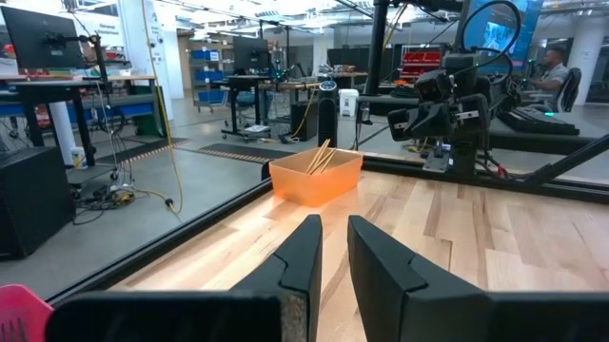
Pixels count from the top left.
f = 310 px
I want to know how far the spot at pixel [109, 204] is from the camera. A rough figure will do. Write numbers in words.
Two hundred fifty-eight centimetres
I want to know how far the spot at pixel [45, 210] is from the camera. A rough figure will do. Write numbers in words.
Two hundred five centimetres
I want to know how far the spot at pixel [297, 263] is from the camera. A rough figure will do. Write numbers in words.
Seven centimetres
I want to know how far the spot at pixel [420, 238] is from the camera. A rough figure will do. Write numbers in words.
Forty-seven centimetres
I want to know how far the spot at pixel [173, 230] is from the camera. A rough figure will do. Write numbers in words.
Forty-six centimetres
